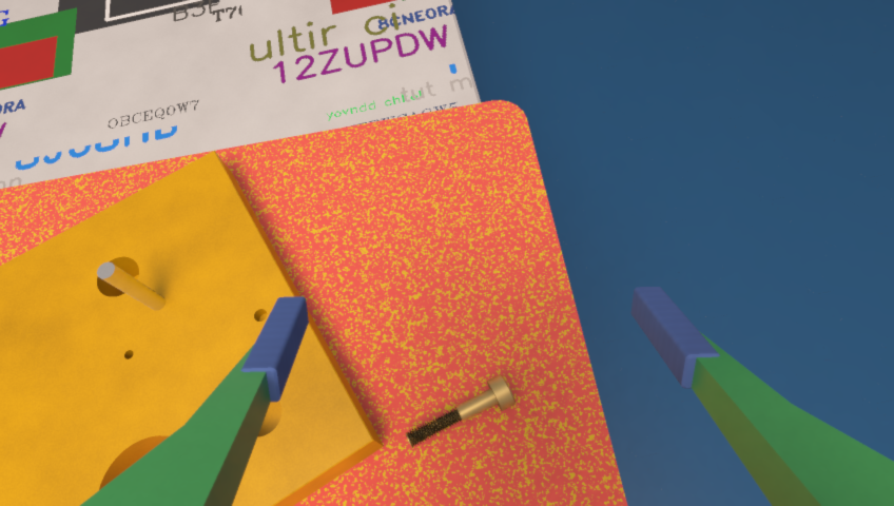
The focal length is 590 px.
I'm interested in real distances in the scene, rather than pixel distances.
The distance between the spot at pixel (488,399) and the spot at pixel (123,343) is 18cm.
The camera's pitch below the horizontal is 65°.
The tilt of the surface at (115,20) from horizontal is 0°.
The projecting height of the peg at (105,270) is 4cm.
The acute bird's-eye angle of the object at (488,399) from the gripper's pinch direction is 24°.
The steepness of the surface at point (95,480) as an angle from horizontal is 2°.
